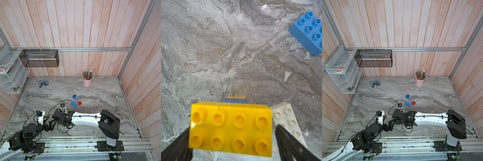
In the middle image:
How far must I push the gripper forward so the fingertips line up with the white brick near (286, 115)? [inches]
~1.4 in
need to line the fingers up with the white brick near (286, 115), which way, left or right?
right
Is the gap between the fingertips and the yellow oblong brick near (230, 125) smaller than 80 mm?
yep
